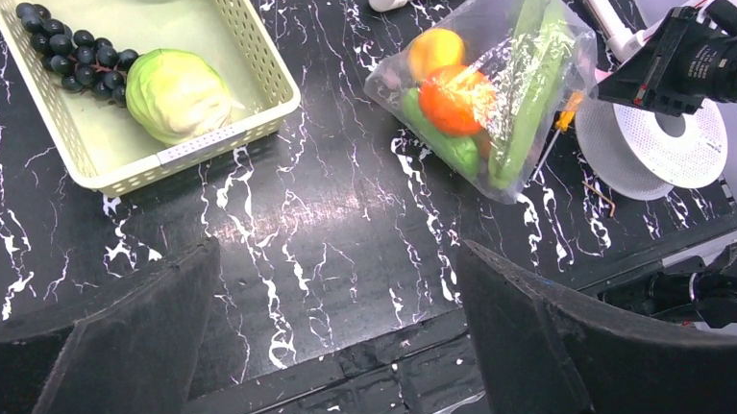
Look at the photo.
### the cabbage, width
(in inches)
roughly 3 inches

### How much distance lies between the cabbage seen at (178, 95) and the yellow fruit seen at (435, 52), point to point, in inches?
roughly 11 inches

### Which one's nearer, the cabbage or the basket?
the cabbage

